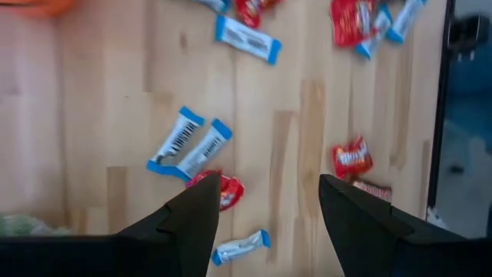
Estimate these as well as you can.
Splitting the image with a vertical line between the blue wrapper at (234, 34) and the red crinkly candy packet at (352, 160), is the red crinkly candy packet at (352, 160) in the left or right part?
a: left
b: right
b
Would someone who claims the red crinkly candy packet at (352, 160) lies left of the image centre be mistaken?
a: yes
b: no
a
